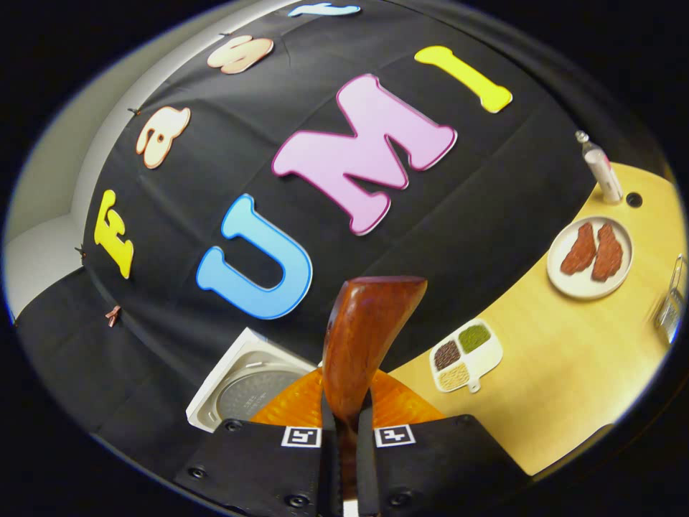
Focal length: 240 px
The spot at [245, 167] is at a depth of 47.6 centimetres.
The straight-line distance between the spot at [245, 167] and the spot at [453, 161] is 49.2 centimetres.
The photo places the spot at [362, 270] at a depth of 55.0 centimetres.
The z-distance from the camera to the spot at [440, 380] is 40.8 centimetres.
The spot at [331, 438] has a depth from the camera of 6.1 centimetres.
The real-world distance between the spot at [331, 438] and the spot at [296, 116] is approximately 59.7 centimetres.
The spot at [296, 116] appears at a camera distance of 43.5 centimetres.
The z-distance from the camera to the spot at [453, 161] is 45.3 centimetres.
